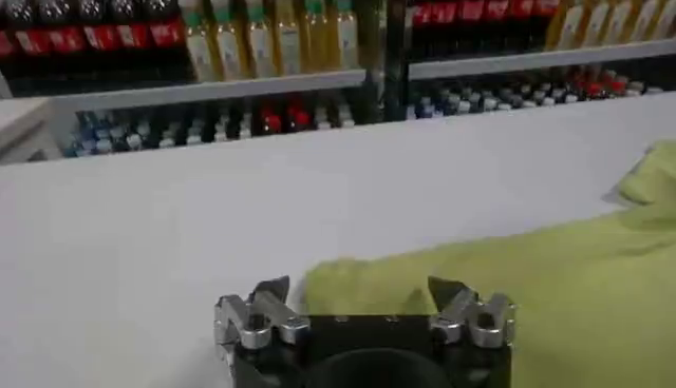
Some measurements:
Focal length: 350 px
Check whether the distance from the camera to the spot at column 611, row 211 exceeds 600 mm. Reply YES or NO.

NO.

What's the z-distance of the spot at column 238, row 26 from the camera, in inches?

Around 32.9 in.

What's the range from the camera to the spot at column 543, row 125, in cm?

Around 44.0 cm.

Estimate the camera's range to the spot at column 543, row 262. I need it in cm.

Around 24.9 cm.

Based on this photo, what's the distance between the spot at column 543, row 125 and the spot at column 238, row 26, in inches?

Around 28.2 in.

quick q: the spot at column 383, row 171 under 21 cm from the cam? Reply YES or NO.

NO.

